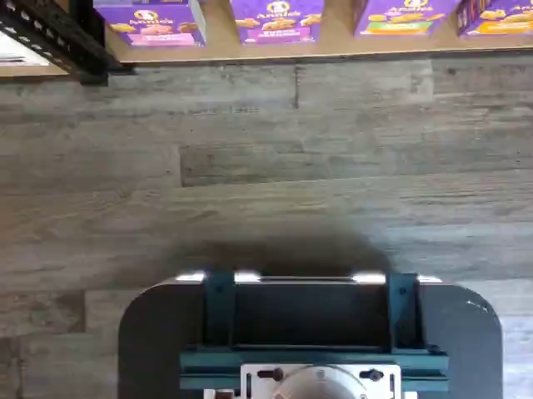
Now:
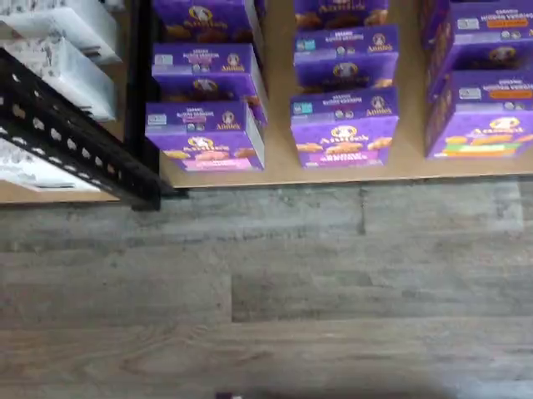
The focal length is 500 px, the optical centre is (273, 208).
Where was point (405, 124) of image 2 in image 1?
[336, 3]
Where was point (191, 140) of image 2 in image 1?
[137, 13]
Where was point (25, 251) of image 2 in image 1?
out of view
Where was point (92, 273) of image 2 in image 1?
[48, 145]
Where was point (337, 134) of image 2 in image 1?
[272, 9]
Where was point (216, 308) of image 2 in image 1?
[167, 175]
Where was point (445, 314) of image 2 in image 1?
[364, 175]
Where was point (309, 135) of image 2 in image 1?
[247, 11]
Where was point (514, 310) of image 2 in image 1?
[419, 170]
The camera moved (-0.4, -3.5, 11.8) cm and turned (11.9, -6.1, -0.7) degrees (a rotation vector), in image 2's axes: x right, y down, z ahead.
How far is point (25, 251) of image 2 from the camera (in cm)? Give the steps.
Match in image 1: out of view, so can't triangulate
Estimated depth ≈ 95.7 cm
